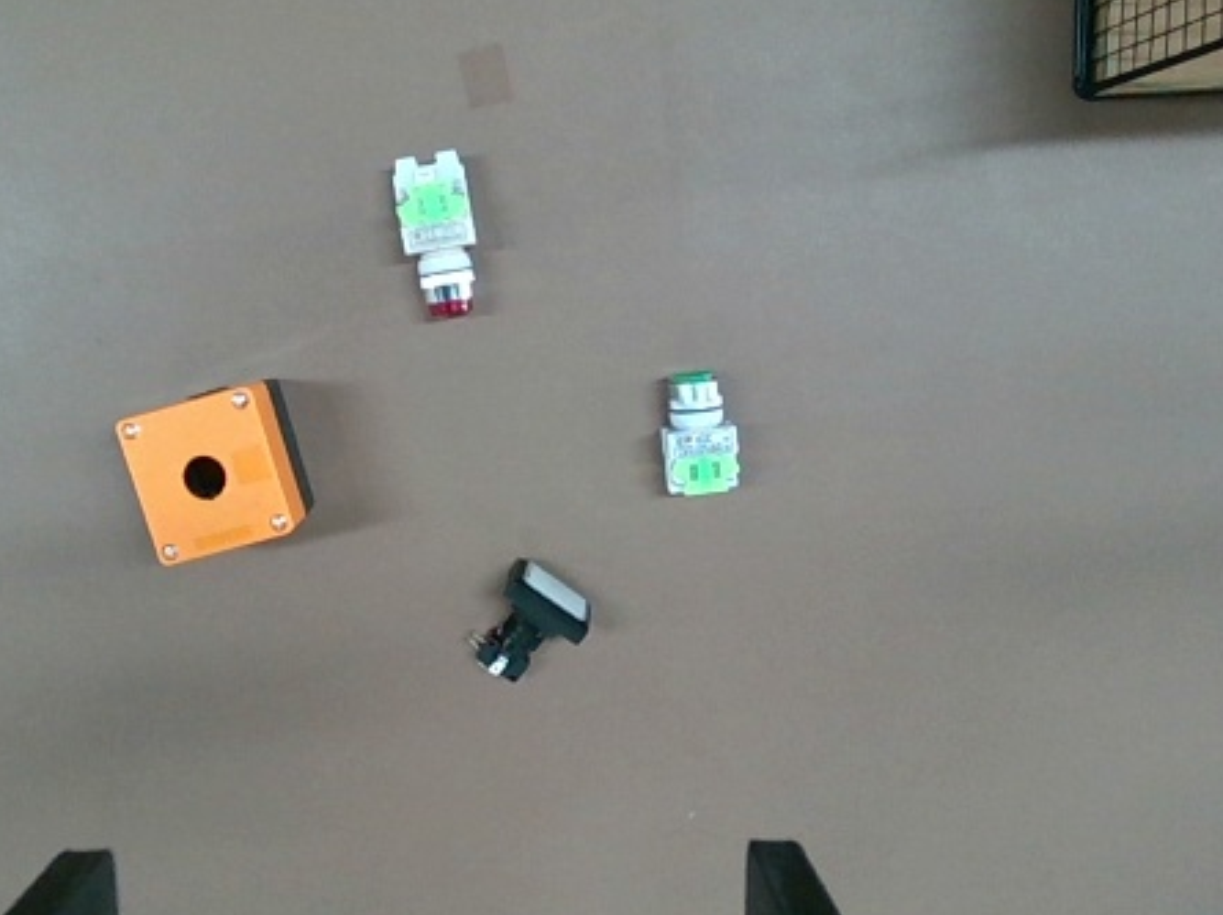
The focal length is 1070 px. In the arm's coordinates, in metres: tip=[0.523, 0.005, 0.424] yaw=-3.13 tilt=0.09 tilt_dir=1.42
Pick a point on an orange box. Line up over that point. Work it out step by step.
Orange box: at (212, 462)
Going straight down, the gripper lands at: (498, 445)
Offset right in the image ≈ -0.144 m
Offset up in the image ≈ 0.002 m
Image right, in the arm's axes = (cos(yaw), sin(yaw)) = (cos(-3.13), sin(-3.13)) = (-1.000, -0.012)
Image up, in the arm's axes = (-sin(yaw), cos(yaw)) = (0.012, -1.000)
Move = offset right * image right + offset up * image up = -0.144 * (-1.000, -0.012) + 0.002 * (0.012, -1.000) = (0.144, 0.000) m
Goal = tip + move = (0.523, 0.005) + (0.144, 0.000) = (0.667, 0.005) m
Distance to move = sqrt(0.144^2 + 0.000^2) = 0.144 m
Lined up before moving (within 0.02 m)? 0.144 >= 0.02, so no
